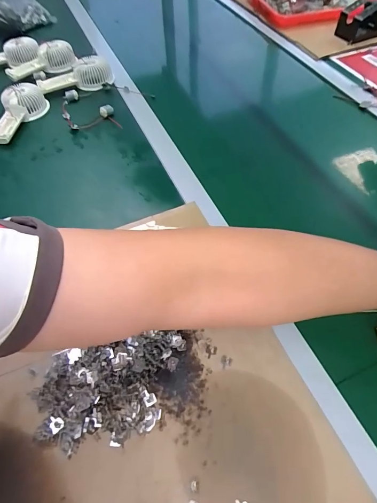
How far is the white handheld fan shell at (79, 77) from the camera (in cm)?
70.5
